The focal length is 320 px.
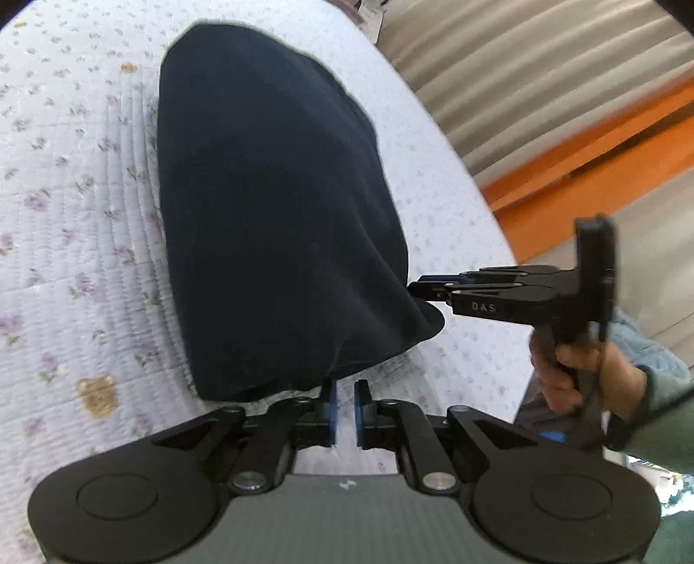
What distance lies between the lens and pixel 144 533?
0.040 meters

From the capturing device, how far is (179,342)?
16.6cm

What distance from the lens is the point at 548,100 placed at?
1174 mm

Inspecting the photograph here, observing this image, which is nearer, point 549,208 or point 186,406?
point 186,406

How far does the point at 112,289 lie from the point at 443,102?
1.870m

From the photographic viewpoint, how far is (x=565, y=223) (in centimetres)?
127.5

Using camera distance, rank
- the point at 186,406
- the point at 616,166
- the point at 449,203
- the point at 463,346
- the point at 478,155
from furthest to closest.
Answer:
the point at 478,155 → the point at 616,166 → the point at 449,203 → the point at 463,346 → the point at 186,406

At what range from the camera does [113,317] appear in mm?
142

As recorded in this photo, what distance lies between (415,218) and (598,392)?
352mm

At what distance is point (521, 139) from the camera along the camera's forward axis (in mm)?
1305

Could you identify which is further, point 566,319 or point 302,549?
point 566,319

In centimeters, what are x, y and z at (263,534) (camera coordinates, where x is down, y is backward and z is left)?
(3.9, -4.6, 1.6)

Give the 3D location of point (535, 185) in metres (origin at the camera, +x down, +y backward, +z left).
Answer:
(-0.600, -1.294, -0.851)

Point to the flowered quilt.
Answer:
[65, 226]

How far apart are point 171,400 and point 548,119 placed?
1.798 metres

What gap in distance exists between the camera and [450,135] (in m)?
1.507

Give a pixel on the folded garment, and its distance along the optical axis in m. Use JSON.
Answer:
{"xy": [269, 217], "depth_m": 0.153}

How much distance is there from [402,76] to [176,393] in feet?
6.894

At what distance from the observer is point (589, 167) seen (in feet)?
3.804
